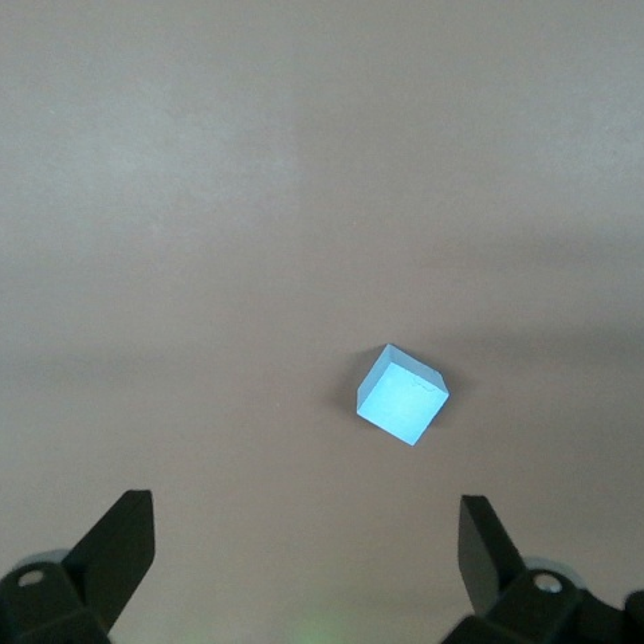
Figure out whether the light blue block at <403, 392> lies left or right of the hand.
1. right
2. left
1

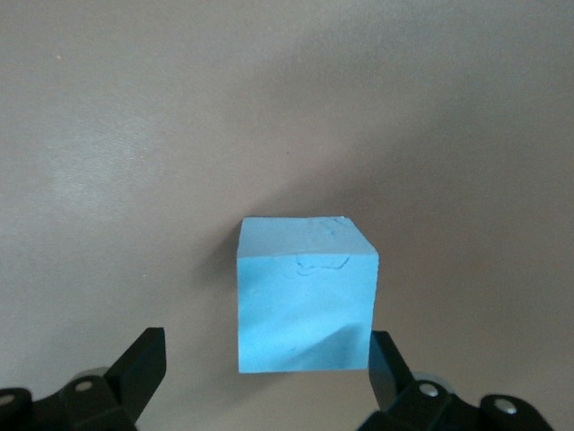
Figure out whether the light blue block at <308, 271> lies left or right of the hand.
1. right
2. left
1

